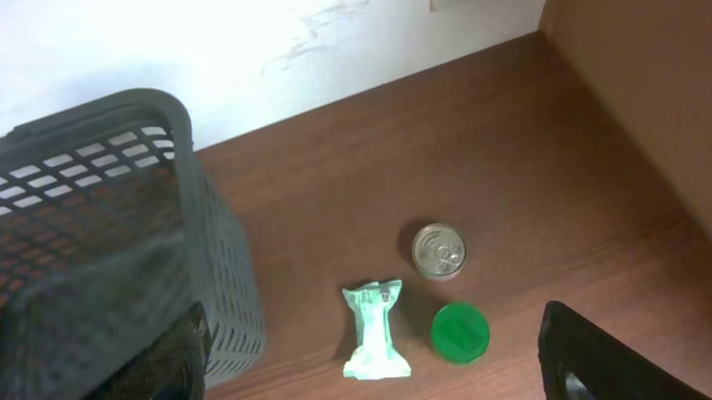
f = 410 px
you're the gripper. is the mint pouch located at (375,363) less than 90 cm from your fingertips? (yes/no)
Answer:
yes
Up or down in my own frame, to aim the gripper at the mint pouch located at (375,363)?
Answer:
down
